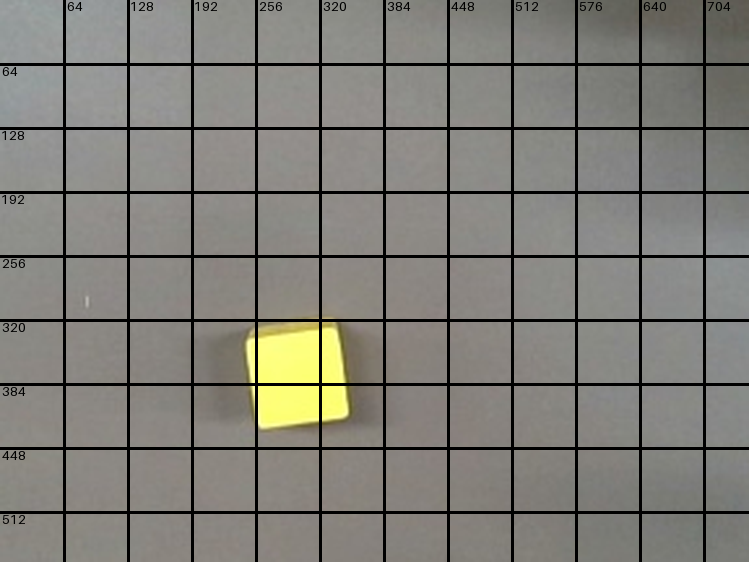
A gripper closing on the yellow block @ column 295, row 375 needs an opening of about 5.6 centimeters.
